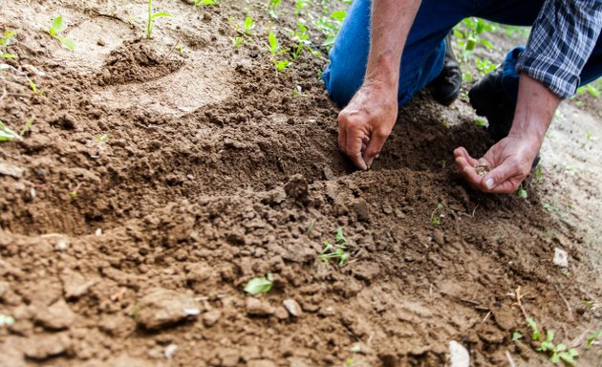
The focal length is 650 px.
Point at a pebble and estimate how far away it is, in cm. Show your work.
Position in the image: (164, 308)
Opposite edges: (138, 313), (198, 303)
Span in the image = √((198 - 138)² + (313 - 303)²) = 61 px
Physical span ≈ 9.0 cm
Depth = focal length × physical span / span in the image = 650 × 9.0 / 61 = 95.9 cm
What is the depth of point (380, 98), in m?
1.280
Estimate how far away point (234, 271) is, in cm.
102.9
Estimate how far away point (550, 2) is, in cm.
139.8
